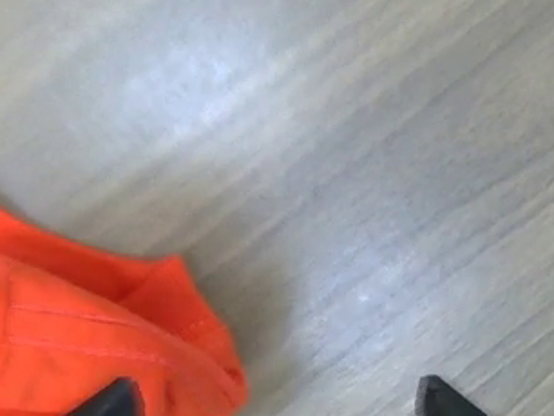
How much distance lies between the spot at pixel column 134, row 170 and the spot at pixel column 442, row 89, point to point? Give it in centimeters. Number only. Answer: 9.2
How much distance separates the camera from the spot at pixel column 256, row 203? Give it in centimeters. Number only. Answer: 20.5
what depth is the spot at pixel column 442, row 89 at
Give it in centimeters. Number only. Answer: 21.2
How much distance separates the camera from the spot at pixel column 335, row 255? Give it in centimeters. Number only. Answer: 20.9
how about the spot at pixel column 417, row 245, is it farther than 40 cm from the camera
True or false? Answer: false
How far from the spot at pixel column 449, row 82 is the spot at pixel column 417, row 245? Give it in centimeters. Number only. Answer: 4.8
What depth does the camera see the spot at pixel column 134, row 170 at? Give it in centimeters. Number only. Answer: 19.9
